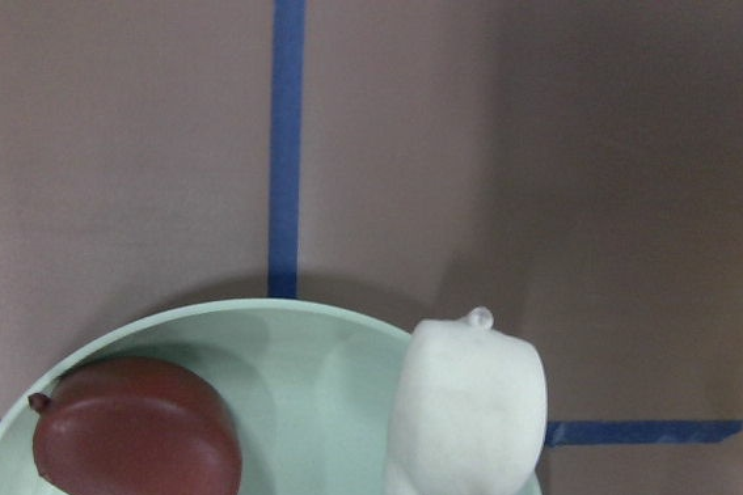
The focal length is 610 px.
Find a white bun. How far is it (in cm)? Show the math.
Position in the image: (468, 419)
Opposite edges: (390, 425), (544, 434)
Size in the image = sqrt((544 - 390)^2 + (434 - 425)^2) = 154 px
Real size ≈ 4.0 cm
Depth = focal length * real size / size in the image = 610 * 4.0 / 154 = 15.8 cm
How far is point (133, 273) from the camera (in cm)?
23.7
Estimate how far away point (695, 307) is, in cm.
26.4
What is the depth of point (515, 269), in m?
0.253
